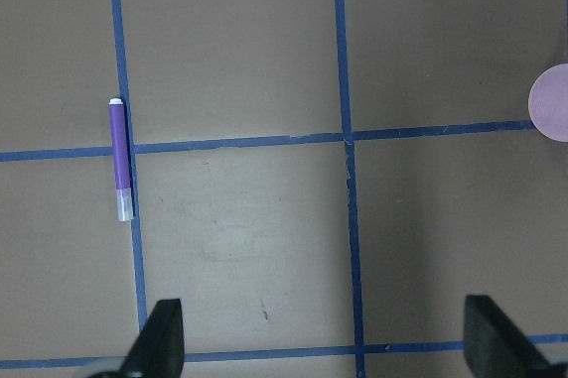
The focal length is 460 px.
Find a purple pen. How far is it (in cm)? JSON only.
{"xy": [117, 112], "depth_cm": 49.6}
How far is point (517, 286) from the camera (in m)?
0.506
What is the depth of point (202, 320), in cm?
51.8
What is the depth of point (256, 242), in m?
0.511
